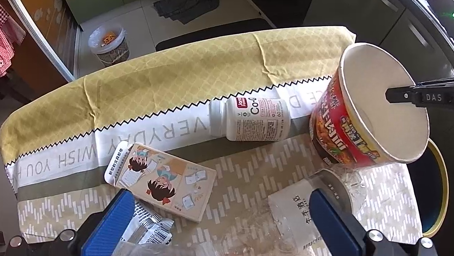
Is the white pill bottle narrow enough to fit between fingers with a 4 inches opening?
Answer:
yes
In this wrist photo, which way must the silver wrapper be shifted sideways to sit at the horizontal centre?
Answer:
right
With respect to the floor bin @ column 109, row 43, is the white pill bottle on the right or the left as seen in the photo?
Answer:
right
